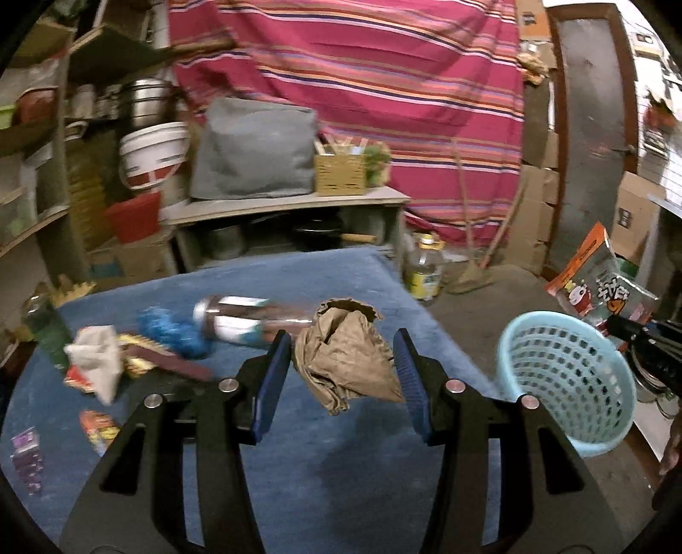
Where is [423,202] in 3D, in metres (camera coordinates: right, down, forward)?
(0.423, -0.356, 1.275)

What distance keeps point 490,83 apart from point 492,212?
2.573 ft

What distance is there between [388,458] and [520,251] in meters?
1.76

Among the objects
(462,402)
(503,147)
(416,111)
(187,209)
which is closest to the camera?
(462,402)

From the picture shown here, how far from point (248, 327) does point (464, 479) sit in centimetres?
27.2

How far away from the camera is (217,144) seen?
2.409 ft

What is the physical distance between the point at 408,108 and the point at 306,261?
3.276 feet

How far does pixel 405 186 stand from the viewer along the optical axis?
48.23 inches

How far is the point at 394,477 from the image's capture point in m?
0.16

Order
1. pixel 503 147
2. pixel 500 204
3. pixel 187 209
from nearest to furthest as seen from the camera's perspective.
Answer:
pixel 187 209 < pixel 503 147 < pixel 500 204

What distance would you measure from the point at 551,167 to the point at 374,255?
1.49 metres

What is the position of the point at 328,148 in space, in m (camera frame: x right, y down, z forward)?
(-0.040, -0.404, 0.802)

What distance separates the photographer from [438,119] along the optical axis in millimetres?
1087

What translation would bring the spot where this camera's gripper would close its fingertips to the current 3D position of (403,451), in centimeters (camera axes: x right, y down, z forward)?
(5.2, 11.5, 4.7)

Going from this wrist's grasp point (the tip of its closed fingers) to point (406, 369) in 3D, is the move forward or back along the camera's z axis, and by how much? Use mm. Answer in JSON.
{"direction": "back", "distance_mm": 38}

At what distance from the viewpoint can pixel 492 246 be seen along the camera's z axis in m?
1.41

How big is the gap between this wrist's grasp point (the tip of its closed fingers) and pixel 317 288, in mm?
276

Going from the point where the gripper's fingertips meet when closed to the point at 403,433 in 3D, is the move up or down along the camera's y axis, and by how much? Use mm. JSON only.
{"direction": "down", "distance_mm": 106}

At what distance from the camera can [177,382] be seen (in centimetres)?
18.4

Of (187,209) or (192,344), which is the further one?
(187,209)

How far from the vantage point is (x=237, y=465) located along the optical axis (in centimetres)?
4.6

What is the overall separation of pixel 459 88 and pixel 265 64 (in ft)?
3.08

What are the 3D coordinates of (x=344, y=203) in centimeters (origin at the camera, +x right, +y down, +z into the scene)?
(0.9, -20.0, 75.2)

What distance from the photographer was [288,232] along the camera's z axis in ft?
3.03

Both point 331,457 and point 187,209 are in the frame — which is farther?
point 187,209

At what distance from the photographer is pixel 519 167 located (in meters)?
1.25

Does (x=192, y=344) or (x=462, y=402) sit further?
(x=192, y=344)
